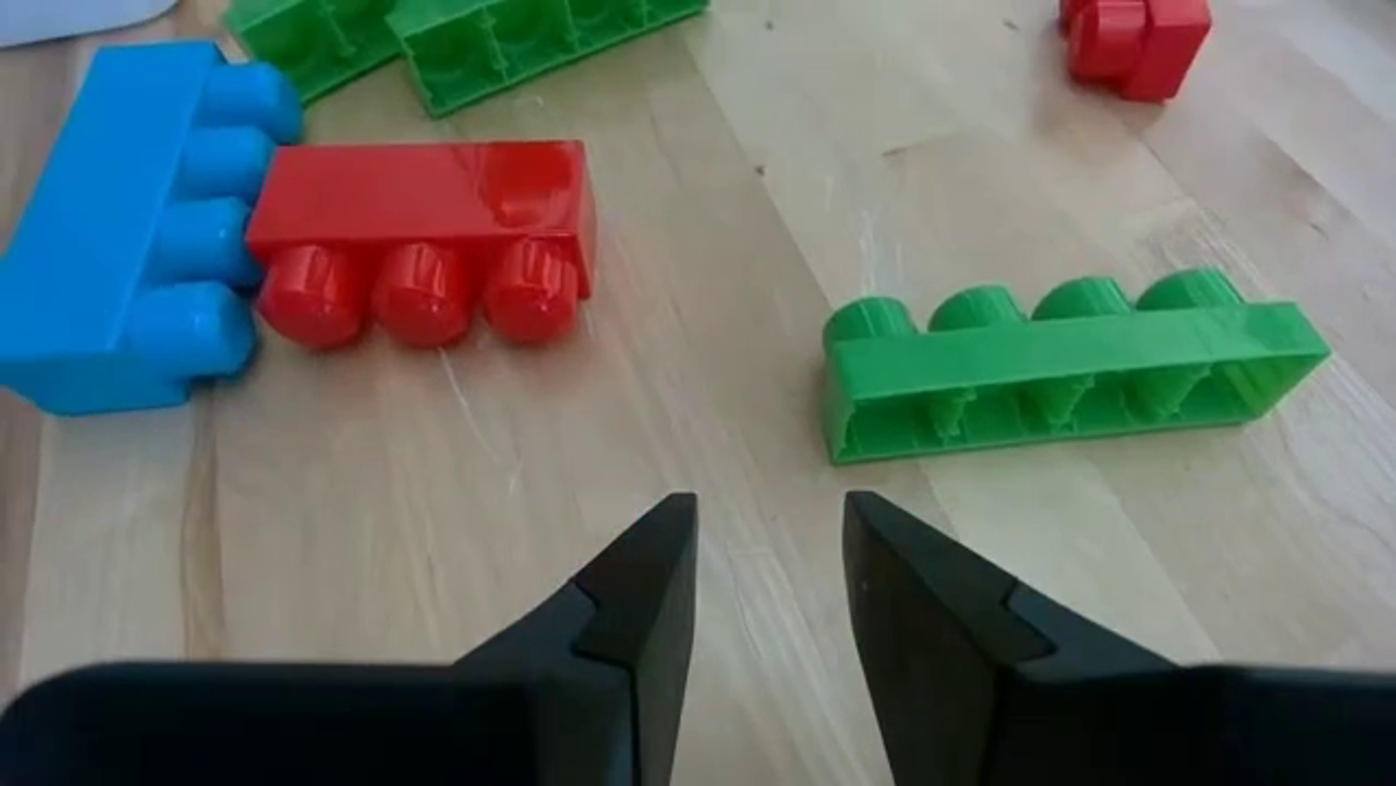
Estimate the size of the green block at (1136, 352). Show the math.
True size ≈ 12.9 cm
Edges: (825, 384), (1316, 334)
Size in the image = √((1316 - 825)² + (384 - 334)²) = 494 px
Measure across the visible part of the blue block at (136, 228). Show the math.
True size ≈ 6.3 cm
Edges: (28, 205), (246, 252)
Size in the image = √((246 - 28)² + (252 - 205)²) = 223 px
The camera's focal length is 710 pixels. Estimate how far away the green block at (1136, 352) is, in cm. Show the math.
Distance = focal length · true size / size in the image = 710 · 12.9 / 494 = 18.5 cm
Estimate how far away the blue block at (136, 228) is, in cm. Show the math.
Distance = focal length · true size / size in the image = 710 · 6.3 / 223 = 20.1 cm
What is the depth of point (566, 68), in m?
0.282
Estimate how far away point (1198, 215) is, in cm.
24.3
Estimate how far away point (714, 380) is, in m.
0.212
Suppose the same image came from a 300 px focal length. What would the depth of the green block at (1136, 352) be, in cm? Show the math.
Distance = focal length · true size / size in the image = 300 · 12.9 / 494 = 7.8 cm
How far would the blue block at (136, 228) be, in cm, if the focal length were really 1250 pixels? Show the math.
Distance = focal length · true size / size in the image = 1250 · 6.3 / 223 = 35.3 cm
